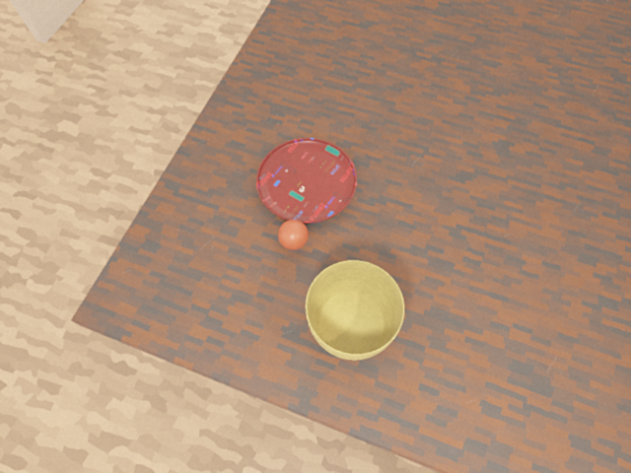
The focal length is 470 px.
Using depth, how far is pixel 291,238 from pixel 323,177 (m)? 0.14 metres.
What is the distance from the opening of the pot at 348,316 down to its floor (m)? 0.07 metres.
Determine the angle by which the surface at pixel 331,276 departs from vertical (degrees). 6°.
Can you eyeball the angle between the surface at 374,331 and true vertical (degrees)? 90°.
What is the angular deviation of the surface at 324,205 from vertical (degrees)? 90°.
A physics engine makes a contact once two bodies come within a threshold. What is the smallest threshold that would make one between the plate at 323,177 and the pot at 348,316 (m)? 0.10 metres.
